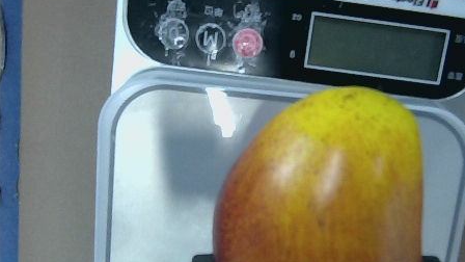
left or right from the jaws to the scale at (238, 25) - left
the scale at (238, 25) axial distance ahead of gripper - 2.0 inches
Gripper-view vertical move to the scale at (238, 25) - up
